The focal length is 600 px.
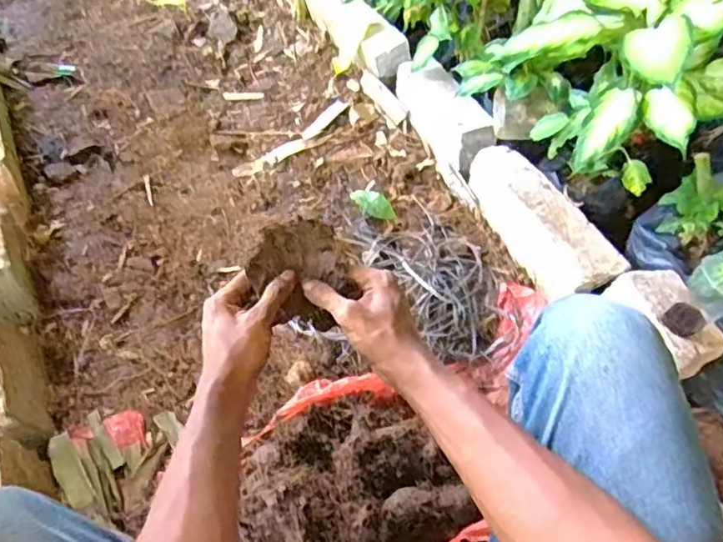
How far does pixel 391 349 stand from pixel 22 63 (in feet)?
4.51

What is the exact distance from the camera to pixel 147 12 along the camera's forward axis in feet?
5.09

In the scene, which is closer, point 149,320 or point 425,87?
point 149,320

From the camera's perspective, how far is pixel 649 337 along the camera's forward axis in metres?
0.51

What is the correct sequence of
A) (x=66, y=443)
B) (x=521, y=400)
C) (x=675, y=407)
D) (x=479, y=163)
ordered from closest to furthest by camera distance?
(x=675, y=407), (x=521, y=400), (x=66, y=443), (x=479, y=163)

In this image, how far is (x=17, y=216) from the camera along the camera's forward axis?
3.508ft

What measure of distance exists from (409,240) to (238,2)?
0.92 meters

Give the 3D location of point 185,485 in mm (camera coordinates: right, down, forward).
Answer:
(-125, 153, 420)

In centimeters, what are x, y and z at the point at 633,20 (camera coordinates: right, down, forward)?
(35.3, -32.6, 79.8)

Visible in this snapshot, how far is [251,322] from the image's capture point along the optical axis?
0.53 metres

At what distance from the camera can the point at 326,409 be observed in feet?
2.84

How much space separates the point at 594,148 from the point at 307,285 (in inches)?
17.39

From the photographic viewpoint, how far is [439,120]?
111.1 centimetres

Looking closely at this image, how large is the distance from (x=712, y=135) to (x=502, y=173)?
36.9 centimetres

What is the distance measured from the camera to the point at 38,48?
4.833 feet

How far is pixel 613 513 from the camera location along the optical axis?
16.06 inches

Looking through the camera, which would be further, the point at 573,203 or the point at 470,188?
the point at 470,188

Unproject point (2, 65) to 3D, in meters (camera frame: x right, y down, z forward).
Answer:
(-0.875, -0.501, 1.417)

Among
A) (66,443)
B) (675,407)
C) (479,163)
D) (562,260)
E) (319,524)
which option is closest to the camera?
(675,407)

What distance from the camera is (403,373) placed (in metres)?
0.52

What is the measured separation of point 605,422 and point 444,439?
0.12 m

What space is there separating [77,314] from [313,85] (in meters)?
0.73

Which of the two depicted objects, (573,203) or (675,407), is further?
(573,203)
